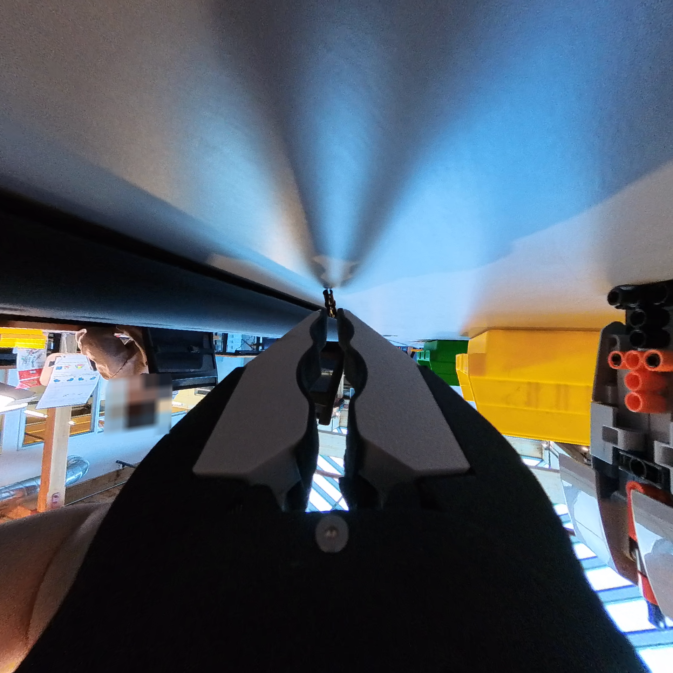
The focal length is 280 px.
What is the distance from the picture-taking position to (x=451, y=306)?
0.579ft

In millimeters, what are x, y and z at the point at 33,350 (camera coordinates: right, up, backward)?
(-1858, -87, -1729)

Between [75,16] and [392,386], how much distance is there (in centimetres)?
8.7

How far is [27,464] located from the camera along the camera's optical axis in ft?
12.201

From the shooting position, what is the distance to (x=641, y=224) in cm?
6.1

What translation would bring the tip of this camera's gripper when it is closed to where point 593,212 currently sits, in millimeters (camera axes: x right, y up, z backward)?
(54, 12, 96)

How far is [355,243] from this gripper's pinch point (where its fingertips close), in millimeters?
75

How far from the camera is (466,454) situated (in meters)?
0.067

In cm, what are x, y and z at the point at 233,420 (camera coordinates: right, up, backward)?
(-2.8, -2.3, -7.6)

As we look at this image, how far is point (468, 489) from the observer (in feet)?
0.198

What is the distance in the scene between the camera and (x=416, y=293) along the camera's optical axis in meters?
0.140

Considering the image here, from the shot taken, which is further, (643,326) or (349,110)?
(643,326)

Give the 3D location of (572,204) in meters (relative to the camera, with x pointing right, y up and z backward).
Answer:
(0.046, 0.026, -0.055)

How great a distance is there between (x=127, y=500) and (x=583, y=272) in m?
0.144

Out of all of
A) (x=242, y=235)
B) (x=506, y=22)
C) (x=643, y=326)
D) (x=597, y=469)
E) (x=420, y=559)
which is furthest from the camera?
(x=597, y=469)

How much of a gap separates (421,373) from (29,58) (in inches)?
3.81

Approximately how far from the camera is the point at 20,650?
0.228m

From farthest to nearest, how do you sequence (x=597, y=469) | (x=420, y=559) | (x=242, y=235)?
(x=597, y=469) > (x=242, y=235) > (x=420, y=559)

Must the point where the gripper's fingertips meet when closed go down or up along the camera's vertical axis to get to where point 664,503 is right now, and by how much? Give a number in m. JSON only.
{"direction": "down", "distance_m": 0.071}

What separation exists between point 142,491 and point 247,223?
2.56 inches

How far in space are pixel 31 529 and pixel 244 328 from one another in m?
0.258

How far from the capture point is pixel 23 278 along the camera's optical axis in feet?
0.212

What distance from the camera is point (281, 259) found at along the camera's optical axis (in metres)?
0.098

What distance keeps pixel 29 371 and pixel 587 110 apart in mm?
2633

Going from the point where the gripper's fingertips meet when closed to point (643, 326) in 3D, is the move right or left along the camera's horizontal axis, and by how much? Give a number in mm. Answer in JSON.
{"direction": "right", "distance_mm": 118}

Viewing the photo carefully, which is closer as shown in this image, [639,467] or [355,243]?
[355,243]
